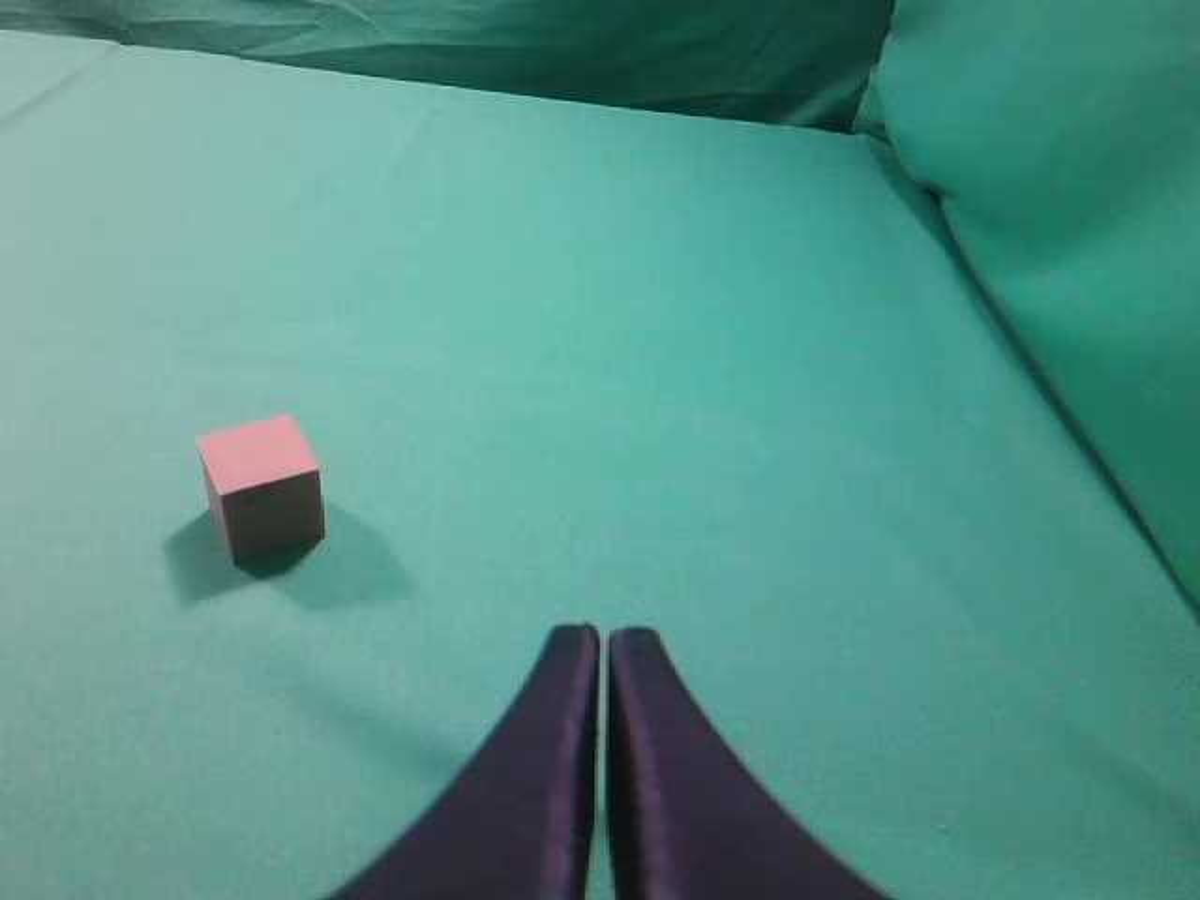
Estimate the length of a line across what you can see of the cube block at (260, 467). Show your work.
True size: about 4.2 cm
Edges: (249, 422), (281, 548)
Size in the image = sqrt((281 - 249)^2 + (548 - 422)^2) = 130 px
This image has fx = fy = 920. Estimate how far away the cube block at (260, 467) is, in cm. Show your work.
Depth = focal length * true size / size in the image = 920 * 4.2 / 130 = 29.7 cm
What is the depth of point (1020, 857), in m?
0.24
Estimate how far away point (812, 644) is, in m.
0.29
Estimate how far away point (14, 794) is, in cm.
23.0
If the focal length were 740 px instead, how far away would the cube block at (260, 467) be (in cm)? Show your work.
Depth = focal length * true size / size in the image = 740 * 4.2 / 130 = 23.9 cm
